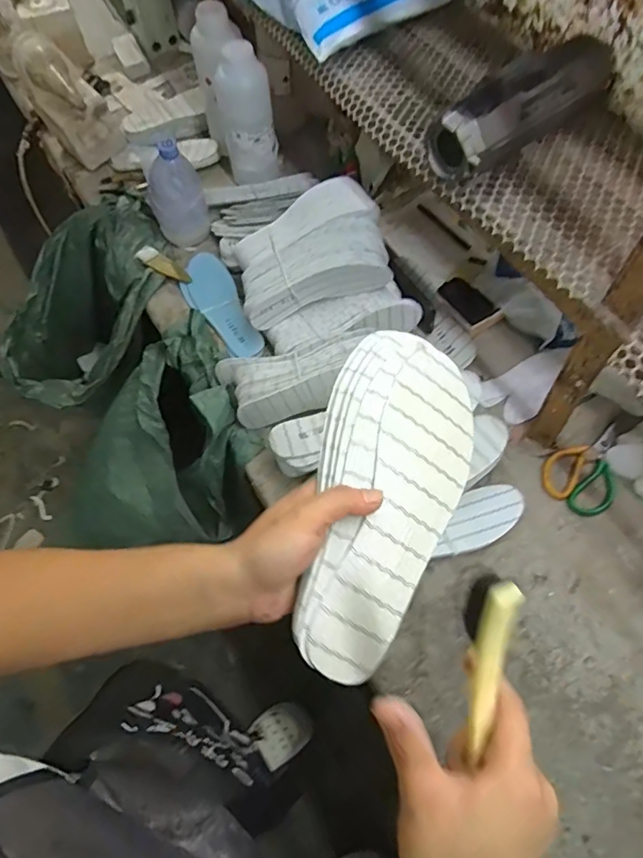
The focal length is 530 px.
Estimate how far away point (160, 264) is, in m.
0.95
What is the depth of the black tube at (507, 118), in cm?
61.4
